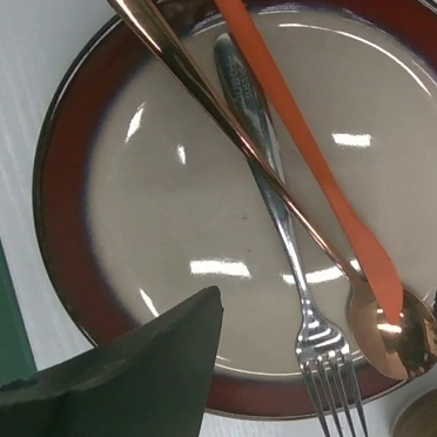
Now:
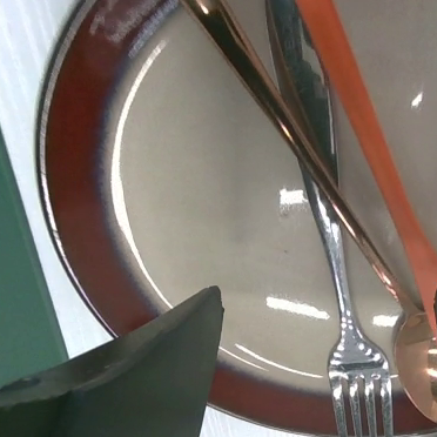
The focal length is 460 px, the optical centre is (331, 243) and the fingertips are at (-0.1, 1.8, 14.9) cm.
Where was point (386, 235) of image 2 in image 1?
[326, 218]
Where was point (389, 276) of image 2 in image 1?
[336, 254]
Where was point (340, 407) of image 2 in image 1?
[312, 386]
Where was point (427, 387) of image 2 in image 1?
[381, 345]
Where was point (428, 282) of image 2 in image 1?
[365, 251]
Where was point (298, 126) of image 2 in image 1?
[249, 139]
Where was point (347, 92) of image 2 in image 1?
[283, 110]
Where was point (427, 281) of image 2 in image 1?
[364, 250]
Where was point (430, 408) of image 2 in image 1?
[387, 364]
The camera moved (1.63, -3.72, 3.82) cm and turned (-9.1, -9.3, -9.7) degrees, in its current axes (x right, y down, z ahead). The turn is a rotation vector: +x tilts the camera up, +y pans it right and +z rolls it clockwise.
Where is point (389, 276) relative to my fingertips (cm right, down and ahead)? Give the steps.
In image 1: (336, 254)
Lens distortion: small
With the camera's turn undone = (336, 254) rotated by (9.1, 9.3, 9.7) degrees = (416, 188)
Disparity in y = 188 − 276 = -88 px
Pixels from centre = 188 − 243 = -55 px
Depth = (focal length × move down − pixels from centre × move ahead) ÷ disparity = (460 × (-3.72) − (-55) × 3.82) ÷ (-88) = (-1711.2 − (-210.1)) ÷ (-88) = -1501.1 ÷ (-88) = 17.1 cm
Right of the camera = (x − centre x) × depth ÷ focal length = (389 − 331) × 17.1 ÷ 460 = 2.2 cm
Down from the camera = (y − centre y) × depth ÷ focal length = (276 − 243) × 17.1 ÷ 460 = 1.2 cm
Offset = (right, down, depth) − fingertips = (2.2, 1.2, 17.1) − (-0.1, 1.8, 14.9) = (2.3, -0.6, 2.2) cm
Between the fingers? no
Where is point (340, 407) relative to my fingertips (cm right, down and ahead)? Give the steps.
In image 1: (312, 386)
Lens distortion: small
With the camera's turn undone = (312, 386) rotated by (9.1, 9.3, 9.7) degrees = (369, 311)
Disparity in y = 311 − 407 = -96 px
Pixels from centre = 311 − 243 = 68 px
Depth = (focal length × move down − pixels from centre × move ahead) ÷ disparity = (460 × (-3.72) − 68 × 3.82) ÷ (-96) = (-1711.2 − 259.76) ÷ (-96) = -1970.96 ÷ (-96) = 20.5 cm
Right of the camera = (x − centre x) × depth ÷ focal length = (340 − 331) × 20.5 ÷ 460 = 0.4 cm
Down from the camera = (y − centre y) × depth ÷ focal length = (407 − 243) × 20.5 ÷ 460 = 7.3 cm
Offset = (right, down, depth) − fingertips = (0.4, 7.3, 20.5) − (-0.1, 1.8, 14.9) = (0.5, 5.5, 5.6) cm
Between the fingers? no
